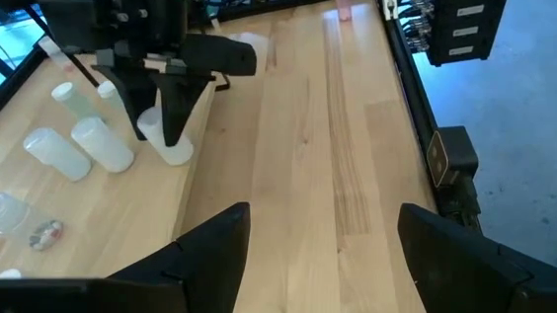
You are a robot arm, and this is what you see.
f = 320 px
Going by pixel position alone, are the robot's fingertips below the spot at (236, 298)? No.
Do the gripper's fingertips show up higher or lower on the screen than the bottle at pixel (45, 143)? In the shot, the gripper's fingertips appear lower than the bottle at pixel (45, 143).
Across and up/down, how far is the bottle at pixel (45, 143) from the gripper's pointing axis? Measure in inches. It's 10.7 in to the left and 1.4 in down.
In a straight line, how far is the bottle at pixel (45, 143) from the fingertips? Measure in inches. Estimated at 13.9 in.
